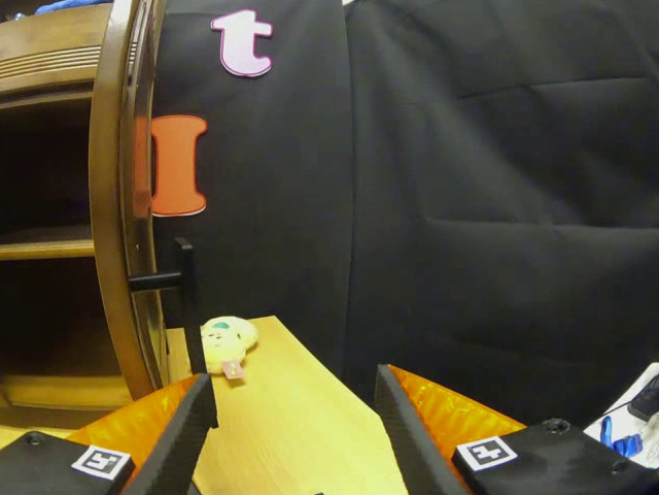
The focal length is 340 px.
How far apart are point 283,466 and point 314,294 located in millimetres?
791

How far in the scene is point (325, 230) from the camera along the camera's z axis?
1.145 meters

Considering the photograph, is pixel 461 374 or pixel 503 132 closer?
pixel 503 132

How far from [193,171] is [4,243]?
671mm

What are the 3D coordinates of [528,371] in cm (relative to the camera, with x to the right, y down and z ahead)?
(51.9, 35.7, 67.3)

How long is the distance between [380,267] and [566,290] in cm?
61.6

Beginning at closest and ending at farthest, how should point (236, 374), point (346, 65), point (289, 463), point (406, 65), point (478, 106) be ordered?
1. point (289, 463)
2. point (236, 374)
3. point (478, 106)
4. point (406, 65)
5. point (346, 65)

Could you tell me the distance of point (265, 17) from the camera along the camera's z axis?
892mm

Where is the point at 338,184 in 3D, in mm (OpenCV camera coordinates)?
(34, -251, 1132)

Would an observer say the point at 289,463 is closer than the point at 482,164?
Yes

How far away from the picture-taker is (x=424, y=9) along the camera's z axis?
2.598 feet

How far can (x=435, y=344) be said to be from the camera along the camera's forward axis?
2.997 feet

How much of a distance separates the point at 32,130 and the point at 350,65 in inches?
43.75

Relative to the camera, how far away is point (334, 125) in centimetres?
108.7

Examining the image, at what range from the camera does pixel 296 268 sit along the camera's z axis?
1130 millimetres

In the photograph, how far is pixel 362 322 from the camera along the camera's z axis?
3.821 ft

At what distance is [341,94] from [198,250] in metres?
0.798

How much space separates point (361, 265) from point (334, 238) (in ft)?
0.479

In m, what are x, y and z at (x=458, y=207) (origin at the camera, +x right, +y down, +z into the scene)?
(0.354, -0.118, 0.841)

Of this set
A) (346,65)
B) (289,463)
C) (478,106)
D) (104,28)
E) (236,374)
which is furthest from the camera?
(346,65)

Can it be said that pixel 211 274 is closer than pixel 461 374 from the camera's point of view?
No

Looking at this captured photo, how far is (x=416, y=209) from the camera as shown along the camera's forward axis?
3.138 feet

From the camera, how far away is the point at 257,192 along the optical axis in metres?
1.023
